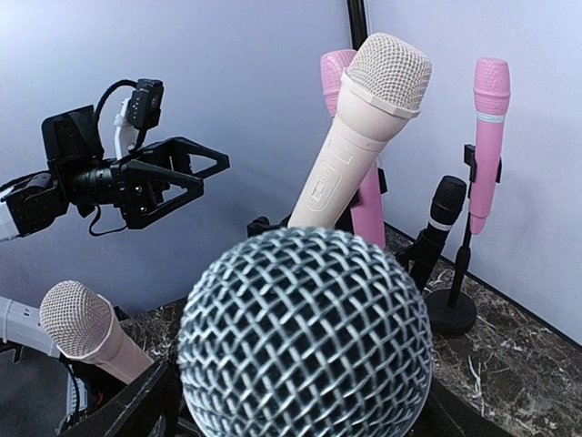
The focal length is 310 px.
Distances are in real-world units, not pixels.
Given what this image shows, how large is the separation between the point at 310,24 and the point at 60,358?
2.654 feet

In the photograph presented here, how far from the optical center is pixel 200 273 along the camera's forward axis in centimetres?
71.7

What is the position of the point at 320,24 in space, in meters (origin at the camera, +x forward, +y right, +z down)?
(0.619, 0.087, -0.449)

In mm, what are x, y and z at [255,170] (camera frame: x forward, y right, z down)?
(688, -59, -108)

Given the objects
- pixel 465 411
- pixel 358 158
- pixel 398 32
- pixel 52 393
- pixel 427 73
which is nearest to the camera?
pixel 465 411

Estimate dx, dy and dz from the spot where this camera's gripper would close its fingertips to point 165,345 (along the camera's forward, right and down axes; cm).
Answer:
(44.6, -22.5, 19.1)

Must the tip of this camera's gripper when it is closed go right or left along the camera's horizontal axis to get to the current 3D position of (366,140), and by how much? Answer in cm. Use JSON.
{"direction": "right", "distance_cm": 4.8}

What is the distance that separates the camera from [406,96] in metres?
0.146

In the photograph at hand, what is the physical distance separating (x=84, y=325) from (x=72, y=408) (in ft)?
1.491

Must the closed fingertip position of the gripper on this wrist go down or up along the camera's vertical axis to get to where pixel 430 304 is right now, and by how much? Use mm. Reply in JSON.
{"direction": "down", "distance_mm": 106}

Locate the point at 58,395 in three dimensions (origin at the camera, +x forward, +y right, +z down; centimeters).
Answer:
(42.2, -42.8, 33.6)

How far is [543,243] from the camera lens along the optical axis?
424mm

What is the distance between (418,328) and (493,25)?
0.571 m

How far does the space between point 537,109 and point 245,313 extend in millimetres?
556

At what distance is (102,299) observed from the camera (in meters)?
0.173

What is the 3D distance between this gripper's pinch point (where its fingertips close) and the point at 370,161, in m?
0.137

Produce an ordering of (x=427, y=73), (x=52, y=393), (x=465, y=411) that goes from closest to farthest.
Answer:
(x=465, y=411) < (x=427, y=73) < (x=52, y=393)

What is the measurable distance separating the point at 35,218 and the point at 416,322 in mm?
399

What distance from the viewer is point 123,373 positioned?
19.3cm

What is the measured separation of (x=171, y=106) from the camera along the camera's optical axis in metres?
0.548

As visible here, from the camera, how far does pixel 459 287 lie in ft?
1.543

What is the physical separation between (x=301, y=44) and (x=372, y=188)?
490mm

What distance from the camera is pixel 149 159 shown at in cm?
32.1

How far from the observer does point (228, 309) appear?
0.199ft

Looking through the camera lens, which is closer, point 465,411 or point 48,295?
point 465,411

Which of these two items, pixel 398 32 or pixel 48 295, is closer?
pixel 48 295

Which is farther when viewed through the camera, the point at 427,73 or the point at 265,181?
the point at 265,181
